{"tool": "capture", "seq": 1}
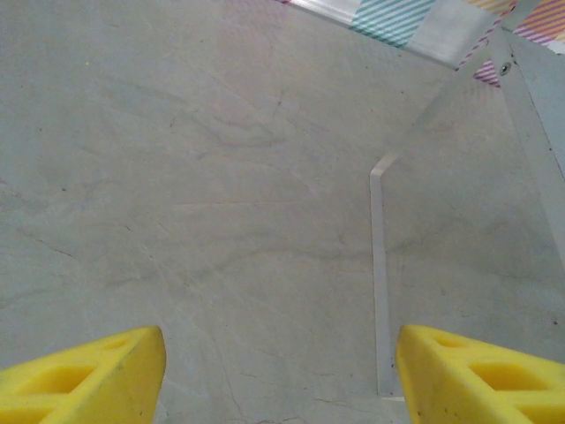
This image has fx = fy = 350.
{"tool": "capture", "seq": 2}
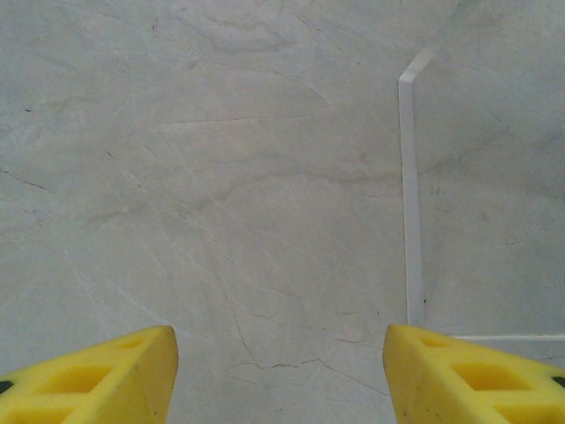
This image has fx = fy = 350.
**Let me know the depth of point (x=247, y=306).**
20.0cm.

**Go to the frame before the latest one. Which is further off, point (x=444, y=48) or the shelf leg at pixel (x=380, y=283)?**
Point (x=444, y=48) is further away.

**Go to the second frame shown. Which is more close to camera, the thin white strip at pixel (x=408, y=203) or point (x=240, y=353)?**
The nearer one is point (x=240, y=353).

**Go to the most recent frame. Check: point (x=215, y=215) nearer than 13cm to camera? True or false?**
False.

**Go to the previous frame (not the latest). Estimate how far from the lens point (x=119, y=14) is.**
Depth: 35.7cm.

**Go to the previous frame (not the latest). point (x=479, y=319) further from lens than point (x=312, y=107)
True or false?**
False.

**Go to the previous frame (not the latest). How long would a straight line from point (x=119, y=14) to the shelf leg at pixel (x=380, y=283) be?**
Just about 37.0cm.

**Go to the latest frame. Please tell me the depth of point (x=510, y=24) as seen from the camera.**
Point (x=510, y=24) sits about 35.3cm away.

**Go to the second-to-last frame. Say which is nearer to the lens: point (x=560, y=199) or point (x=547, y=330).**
Point (x=560, y=199).

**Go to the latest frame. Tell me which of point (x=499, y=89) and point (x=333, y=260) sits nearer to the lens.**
Point (x=333, y=260) is nearer the lens.

